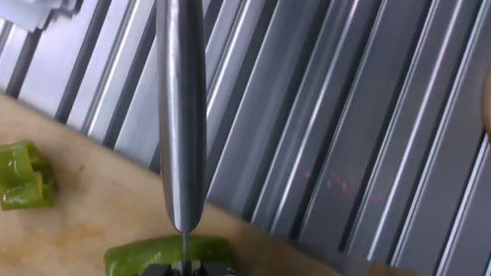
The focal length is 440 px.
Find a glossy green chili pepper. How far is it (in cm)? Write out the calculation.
Position in the image: (21, 167)
Opposite edges: (17, 143), (30, 207)
Size in pixels = √((30 − 17)² + (207 − 143)²) = 65 px
Physical size ≈ 4.3 cm
Distance = focal length × physical size ÷ size in pixels = 440 × 4.3 ÷ 65 = 29.1 cm
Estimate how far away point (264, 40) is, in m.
0.34
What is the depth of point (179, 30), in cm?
14.1
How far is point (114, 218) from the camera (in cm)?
32.0
